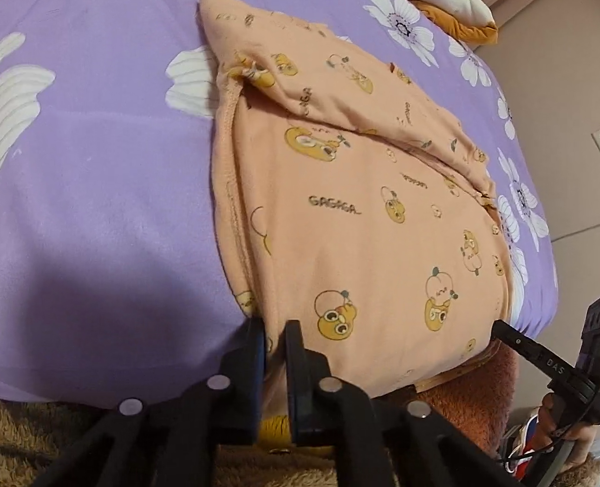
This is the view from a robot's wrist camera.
(1) From the camera's viewpoint, is the small peach garment at (352, 213) closer in than the purple flowered bedspread at (83, 149)?
Solution: No.
(2) Between the purple flowered bedspread at (83, 149) and the small peach garment at (352, 213), what's the distance? A rough figure will do. Spell it out.
Solution: Fourteen centimetres.
(3) The spot at (252, 80) to the spot at (72, 131), how far? A rough figure will do. Spell it out.
Solution: Ten centimetres.
(4) Which is nearer to us in this shot, the spot at (252, 80) or the spot at (478, 258)?
Solution: The spot at (252, 80).
(5) Estimate the real-world distance between the spot at (302, 309) and the spot at (206, 76). A rough figure will do. Spell it out.
Solution: Fourteen centimetres.
